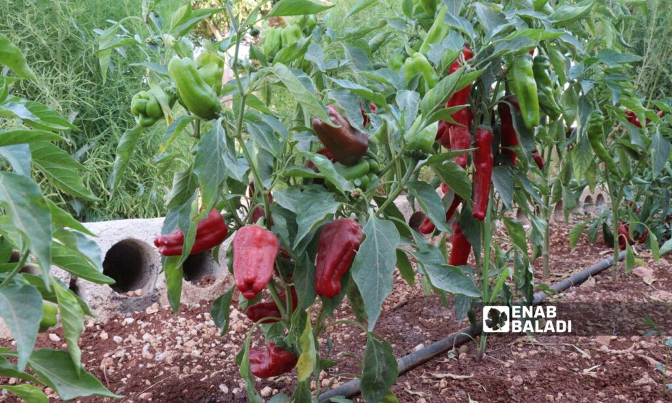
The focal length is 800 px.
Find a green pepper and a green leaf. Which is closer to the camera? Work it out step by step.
Green pepper: at (525, 89), depth ≈ 118.0 cm
Green leaf: at (375, 264), depth ≈ 94.1 cm
Depths: 94.1 < 118.0
Closer to the camera: green leaf
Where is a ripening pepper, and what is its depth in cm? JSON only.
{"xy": [482, 171], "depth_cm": 123.3}
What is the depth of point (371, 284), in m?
0.933
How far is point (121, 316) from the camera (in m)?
1.660
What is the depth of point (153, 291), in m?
1.725
